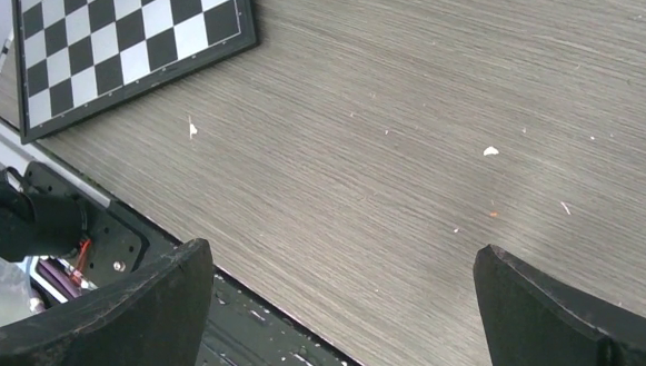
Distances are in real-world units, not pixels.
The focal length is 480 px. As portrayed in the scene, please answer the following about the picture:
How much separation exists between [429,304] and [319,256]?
0.098 meters

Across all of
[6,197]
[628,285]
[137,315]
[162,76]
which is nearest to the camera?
[137,315]

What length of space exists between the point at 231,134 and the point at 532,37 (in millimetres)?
266

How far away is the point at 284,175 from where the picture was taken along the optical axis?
42.2 centimetres

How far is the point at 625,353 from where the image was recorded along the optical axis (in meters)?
0.066

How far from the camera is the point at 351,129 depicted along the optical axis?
39.8 cm

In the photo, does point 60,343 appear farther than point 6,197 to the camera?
No

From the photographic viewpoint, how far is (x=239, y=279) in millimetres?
431

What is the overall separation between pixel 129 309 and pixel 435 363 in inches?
11.74

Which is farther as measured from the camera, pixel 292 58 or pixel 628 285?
pixel 292 58

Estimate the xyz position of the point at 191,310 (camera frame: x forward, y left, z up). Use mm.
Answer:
(133, 36, -35)

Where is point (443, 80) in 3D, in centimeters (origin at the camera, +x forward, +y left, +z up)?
(36.8, -9.3, 7.9)

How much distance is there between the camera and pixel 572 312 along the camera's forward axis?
0.285 ft

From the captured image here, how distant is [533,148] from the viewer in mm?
333

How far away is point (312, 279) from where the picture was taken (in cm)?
39.8

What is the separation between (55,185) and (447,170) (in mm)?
424

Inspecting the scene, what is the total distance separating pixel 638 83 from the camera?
307 millimetres

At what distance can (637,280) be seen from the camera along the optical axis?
29.5 centimetres

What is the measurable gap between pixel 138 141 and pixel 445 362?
364 mm

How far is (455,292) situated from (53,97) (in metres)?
0.465

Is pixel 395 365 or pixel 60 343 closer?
pixel 60 343

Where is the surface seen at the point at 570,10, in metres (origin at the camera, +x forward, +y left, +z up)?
(0.331, -0.176, 0.122)

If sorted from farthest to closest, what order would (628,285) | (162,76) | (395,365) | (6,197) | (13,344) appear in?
(162,76)
(6,197)
(395,365)
(628,285)
(13,344)
